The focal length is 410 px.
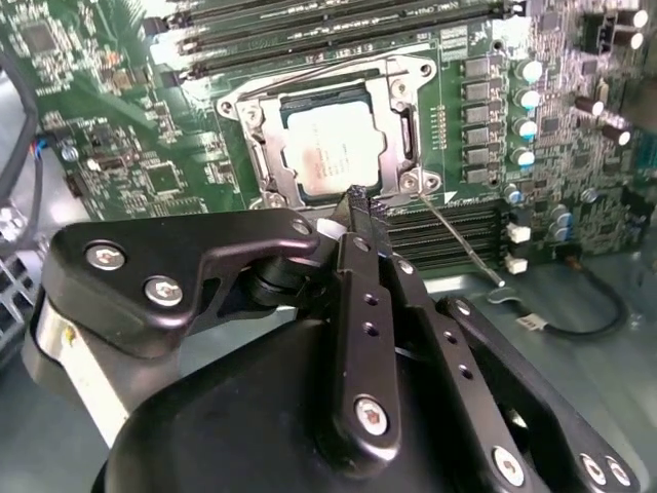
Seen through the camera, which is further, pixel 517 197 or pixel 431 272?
pixel 431 272

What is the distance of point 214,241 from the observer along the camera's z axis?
8.9 cm

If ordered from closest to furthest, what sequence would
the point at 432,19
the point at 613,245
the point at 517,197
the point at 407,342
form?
the point at 407,342 < the point at 432,19 < the point at 517,197 < the point at 613,245

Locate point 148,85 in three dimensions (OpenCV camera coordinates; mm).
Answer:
(-84, -74, 190)

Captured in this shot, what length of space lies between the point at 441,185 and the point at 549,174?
0.181ft

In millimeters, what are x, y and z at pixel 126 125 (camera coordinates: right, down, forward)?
(-99, -59, 200)

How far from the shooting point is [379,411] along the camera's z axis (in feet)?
0.210

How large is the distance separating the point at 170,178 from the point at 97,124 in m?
0.042

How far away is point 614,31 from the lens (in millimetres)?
164

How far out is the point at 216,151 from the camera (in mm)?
206

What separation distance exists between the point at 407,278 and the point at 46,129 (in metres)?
0.196

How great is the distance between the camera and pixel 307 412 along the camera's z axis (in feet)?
0.217

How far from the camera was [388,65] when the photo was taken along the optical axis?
0.181 meters

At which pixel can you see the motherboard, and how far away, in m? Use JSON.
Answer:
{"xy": [83, 123], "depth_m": 0.200}

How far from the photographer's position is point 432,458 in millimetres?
69

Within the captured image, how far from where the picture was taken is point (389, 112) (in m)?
0.187

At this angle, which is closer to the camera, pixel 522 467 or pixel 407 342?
pixel 522 467

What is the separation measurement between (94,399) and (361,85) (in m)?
0.161
